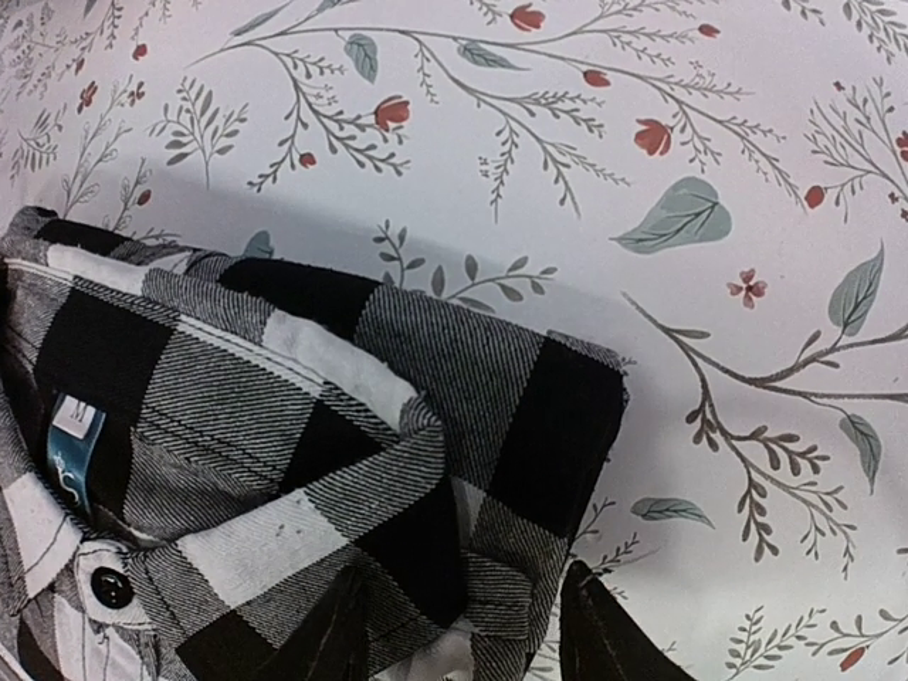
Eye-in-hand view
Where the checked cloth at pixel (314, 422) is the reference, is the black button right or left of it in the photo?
left
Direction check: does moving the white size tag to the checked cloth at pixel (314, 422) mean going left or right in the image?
right
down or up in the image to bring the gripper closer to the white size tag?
up
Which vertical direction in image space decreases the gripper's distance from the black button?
down
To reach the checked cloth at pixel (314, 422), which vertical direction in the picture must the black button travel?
up
